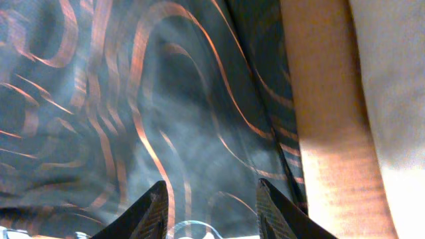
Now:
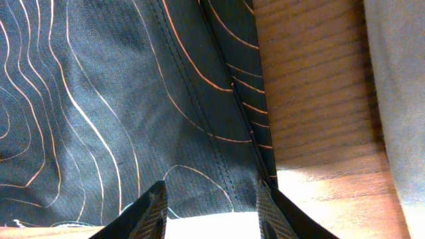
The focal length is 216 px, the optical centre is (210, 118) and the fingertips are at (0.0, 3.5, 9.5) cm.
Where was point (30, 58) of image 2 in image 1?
[110, 105]
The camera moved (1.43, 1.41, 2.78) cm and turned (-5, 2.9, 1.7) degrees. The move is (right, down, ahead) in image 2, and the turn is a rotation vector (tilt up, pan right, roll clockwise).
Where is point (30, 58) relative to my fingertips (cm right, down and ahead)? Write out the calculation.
Match in image 1: (110, 105)
Lens distortion: small
Corrected for the turn = (110, 105) rotated by (5, -2.9, -1.7) degrees = (95, 89)
Disparity in x = 95 − 30 = 65 px
Pixels from centre = 95 − 210 = -115 px
Depth = (focal length × move right − pixels from centre × move ahead) ÷ disparity = (216 × 1.43 − (-115) × 2.78) ÷ 65 = (308.88 − (-319.7)) ÷ 65 = 628.58 ÷ 65 = 9.7 cm
Right of the camera = (x − centre x) × depth ÷ focal length = (30 − 210) × 9.7 ÷ 216 = -8.1 cm
Down from the camera = (y − centre y) × depth ÷ focal length = (58 − 118) × 9.7 ÷ 216 = -2.7 cm
Offset = (right, down, depth) − fingertips = (-8.1, -2.7, 9.7) − (0.0, 3.5, 9.5) = (-8.1, -6.2, 0.2) cm
Between the fingers? no
